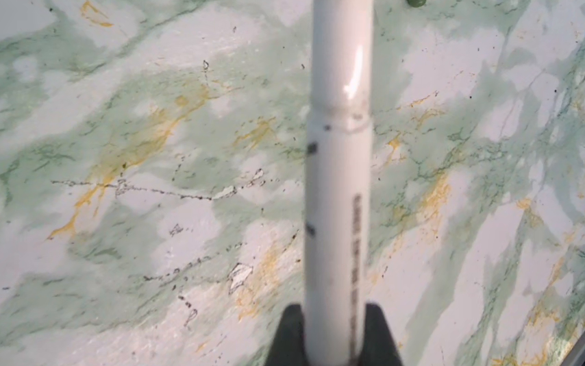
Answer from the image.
the surface at (124, 20) observed depth: 17.5 cm.
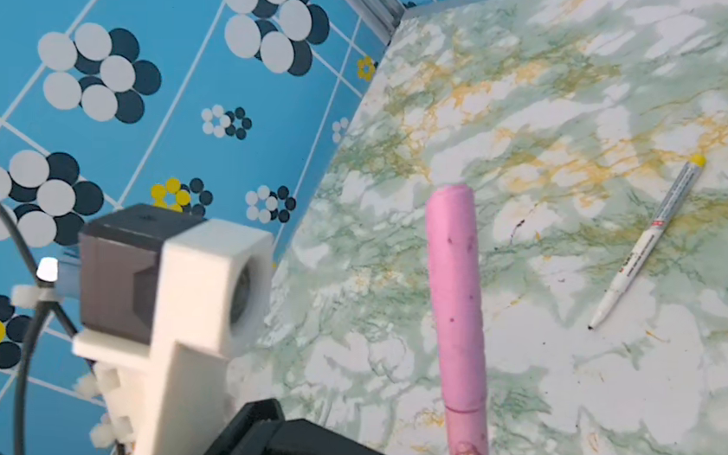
the surface at (483, 139) observed depth: 54.9 cm.
